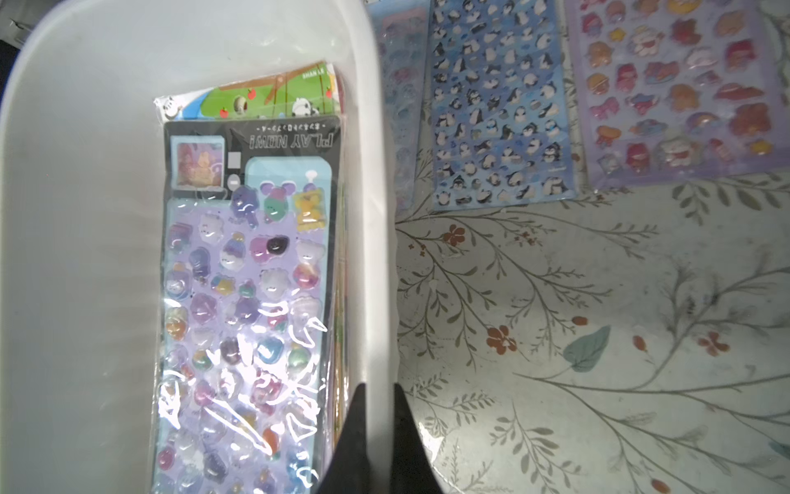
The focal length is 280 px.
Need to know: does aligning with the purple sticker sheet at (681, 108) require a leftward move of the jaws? No
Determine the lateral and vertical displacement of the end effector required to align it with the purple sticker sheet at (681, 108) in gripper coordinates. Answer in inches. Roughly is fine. Right 7 inches, then up 3 inches
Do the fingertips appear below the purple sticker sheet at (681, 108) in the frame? Yes
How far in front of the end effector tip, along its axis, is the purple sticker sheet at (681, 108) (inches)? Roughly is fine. Approx. 5 inches
